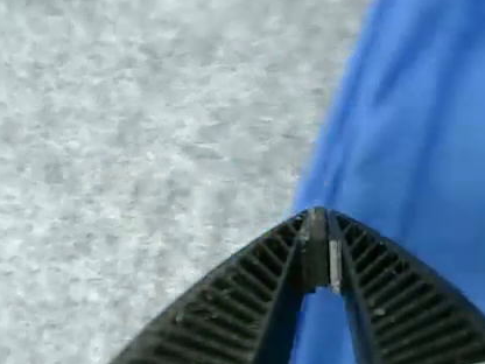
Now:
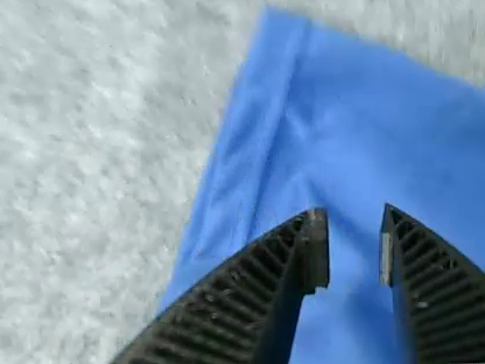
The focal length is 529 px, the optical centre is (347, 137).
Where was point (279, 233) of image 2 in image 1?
on the gripper
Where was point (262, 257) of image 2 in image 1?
on the gripper
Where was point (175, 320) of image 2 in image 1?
on the gripper
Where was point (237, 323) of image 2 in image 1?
on the gripper
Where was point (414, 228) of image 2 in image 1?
on the gripper
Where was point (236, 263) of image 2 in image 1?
on the gripper
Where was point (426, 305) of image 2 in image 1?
on the gripper
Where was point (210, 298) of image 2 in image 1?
on the gripper
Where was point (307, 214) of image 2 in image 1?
on the gripper
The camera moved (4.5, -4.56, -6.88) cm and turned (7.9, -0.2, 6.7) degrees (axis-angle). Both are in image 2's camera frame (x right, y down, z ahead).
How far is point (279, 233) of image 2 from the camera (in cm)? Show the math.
Same point in image 1: it moves with the camera, so can't triangulate
Depth by eye ≈ 11.8 cm
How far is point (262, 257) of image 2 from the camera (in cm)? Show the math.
Same point in image 1: it moves with the camera, so can't triangulate
Depth by eye ≈ 11.1 cm
